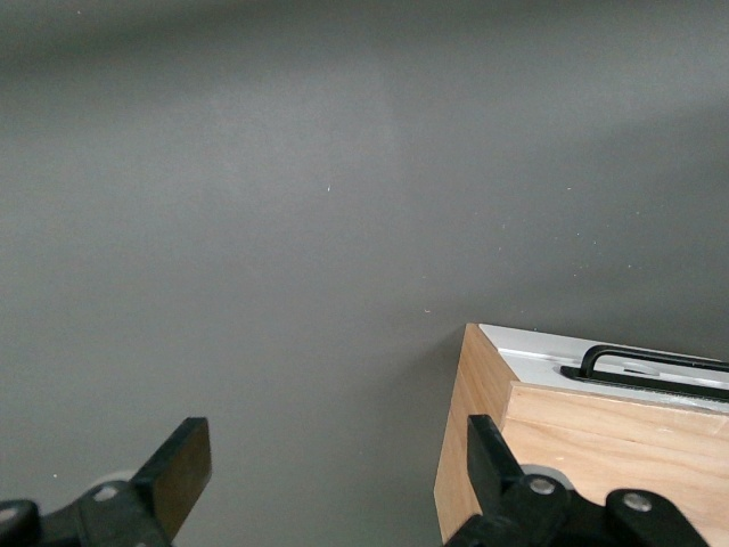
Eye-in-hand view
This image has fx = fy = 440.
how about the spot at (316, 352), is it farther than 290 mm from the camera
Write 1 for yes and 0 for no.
1
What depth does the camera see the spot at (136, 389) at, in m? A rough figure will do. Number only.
0.61
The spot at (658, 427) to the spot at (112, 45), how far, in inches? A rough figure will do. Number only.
28
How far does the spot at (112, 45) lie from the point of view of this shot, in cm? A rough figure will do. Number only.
54
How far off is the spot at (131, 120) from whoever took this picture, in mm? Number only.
554
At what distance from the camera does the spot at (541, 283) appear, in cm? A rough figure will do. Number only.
57
